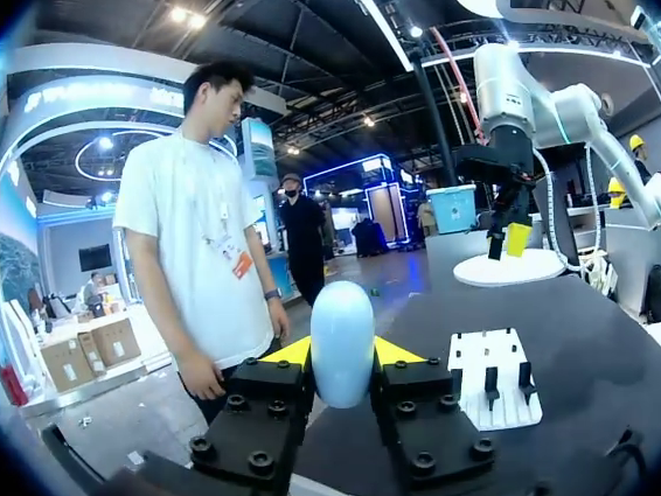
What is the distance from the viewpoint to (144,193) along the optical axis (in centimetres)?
40.3

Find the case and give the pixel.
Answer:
(342, 343)

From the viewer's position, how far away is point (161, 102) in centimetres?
209.9

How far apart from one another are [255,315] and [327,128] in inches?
253.48

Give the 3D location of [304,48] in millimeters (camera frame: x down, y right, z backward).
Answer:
(-3787, -552, -3520)

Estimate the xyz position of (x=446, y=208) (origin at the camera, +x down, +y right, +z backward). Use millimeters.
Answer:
(-273, 795, -1542)

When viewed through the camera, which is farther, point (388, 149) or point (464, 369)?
point (388, 149)

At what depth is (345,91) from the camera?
5226 mm

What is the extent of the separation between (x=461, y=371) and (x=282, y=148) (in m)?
6.856

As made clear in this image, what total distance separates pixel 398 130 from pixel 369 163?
1234mm

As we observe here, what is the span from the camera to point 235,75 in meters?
0.510

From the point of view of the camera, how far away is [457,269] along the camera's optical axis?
1.198m

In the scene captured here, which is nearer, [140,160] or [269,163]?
[140,160]

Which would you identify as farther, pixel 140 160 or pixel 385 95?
pixel 385 95

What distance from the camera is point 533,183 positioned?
0.741 ft

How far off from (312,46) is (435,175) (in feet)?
13.998

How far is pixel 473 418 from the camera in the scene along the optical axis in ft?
0.765

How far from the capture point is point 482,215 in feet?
4.518
